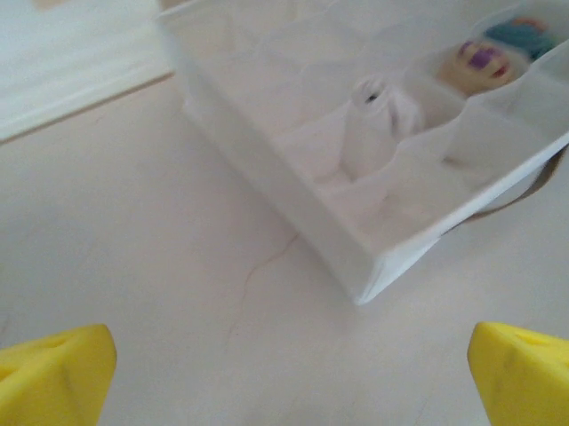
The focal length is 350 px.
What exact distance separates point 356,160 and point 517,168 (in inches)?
4.76

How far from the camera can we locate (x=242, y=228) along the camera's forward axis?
332 mm

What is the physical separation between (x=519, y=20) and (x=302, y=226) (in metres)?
0.293

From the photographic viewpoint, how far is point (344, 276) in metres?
0.274

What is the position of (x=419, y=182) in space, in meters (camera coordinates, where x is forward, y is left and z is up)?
(0.265, -0.102, 0.023)

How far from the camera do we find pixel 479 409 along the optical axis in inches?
9.76

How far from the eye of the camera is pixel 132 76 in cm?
43.2

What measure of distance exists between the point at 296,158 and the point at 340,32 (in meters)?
0.163

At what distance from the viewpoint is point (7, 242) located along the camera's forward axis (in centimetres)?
33.5

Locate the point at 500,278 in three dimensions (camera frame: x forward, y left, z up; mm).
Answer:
(296, -184, -56)

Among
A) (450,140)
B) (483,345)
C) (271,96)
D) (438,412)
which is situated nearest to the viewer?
(483,345)

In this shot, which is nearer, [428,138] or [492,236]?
[428,138]

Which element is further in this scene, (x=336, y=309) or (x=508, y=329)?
(x=336, y=309)

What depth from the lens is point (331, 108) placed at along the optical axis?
30.4 cm

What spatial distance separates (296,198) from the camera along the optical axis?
0.258m

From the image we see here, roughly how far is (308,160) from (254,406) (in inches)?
7.80

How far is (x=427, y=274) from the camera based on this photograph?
0.986 feet

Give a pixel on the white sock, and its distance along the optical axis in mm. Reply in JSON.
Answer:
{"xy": [378, 120], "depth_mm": 291}
